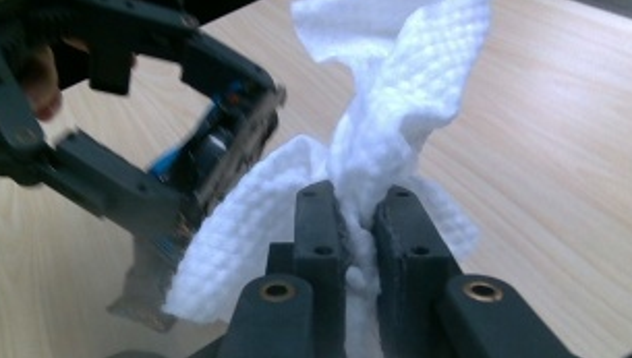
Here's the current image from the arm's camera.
### Please verify whether the lens is less than 16 cm from point column 475, row 284. True or false?
true

### What's the depth of the wipe at column 392, row 67 in this frame?
around 10.2 cm

### What distance is there between point column 79, row 191 and the wipe at column 392, row 67?
around 9.8 cm

### Camera-wise, point column 241, row 243 or point column 79, row 191, which is closer?
point column 241, row 243

### Point column 320, row 257 closer than 4 cm to the lens? True or false?
false

### What's the camera's distance to point column 168, row 90?
around 45.3 cm

